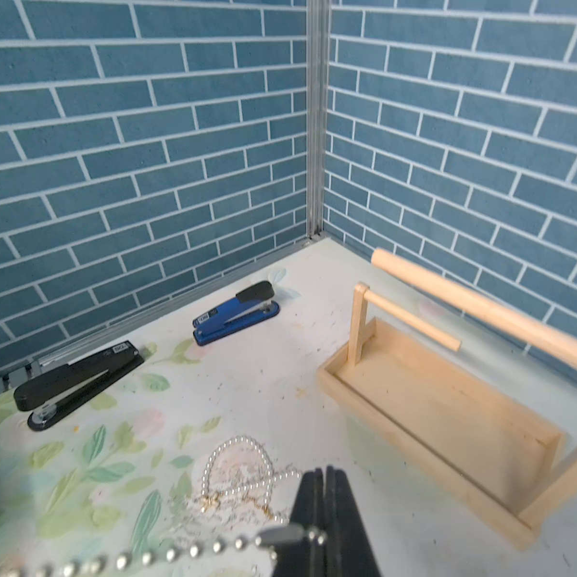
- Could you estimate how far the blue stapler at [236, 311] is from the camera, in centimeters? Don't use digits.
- fifty-seven centimetres
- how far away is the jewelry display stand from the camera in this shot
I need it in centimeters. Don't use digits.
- fifty centimetres
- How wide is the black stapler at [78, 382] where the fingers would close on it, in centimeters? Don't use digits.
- six centimetres
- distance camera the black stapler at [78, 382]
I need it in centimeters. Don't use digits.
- forty-five centimetres
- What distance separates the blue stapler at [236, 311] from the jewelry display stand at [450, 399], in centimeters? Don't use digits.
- thirty-seven centimetres
